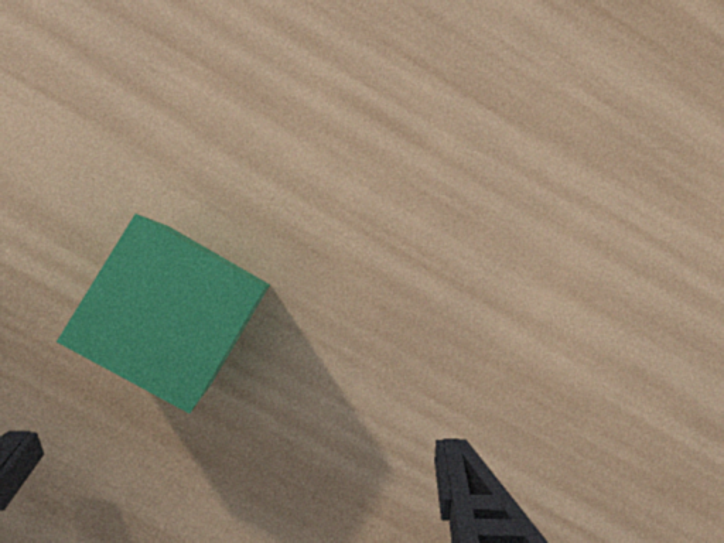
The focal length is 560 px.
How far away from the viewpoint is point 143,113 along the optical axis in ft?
0.446

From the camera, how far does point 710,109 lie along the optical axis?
154mm

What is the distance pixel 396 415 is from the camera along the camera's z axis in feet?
0.470

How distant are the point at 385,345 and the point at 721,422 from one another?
9.7 cm

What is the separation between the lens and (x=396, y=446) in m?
0.143

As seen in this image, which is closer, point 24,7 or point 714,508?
point 24,7

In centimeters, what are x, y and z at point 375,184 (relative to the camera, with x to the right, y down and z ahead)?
(0.3, -2.2, 14.3)

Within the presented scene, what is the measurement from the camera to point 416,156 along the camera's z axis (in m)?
0.144

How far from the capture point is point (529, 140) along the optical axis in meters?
0.148

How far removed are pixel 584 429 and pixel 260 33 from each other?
0.133 metres

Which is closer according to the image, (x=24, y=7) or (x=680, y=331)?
(x=24, y=7)

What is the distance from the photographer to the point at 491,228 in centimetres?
14.7

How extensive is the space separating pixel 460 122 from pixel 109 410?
11.4 cm

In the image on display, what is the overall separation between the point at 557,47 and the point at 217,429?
13.3 cm

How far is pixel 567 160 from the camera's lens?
149mm

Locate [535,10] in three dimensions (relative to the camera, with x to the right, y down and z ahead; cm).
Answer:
(4.6, -7.0, 14.8)
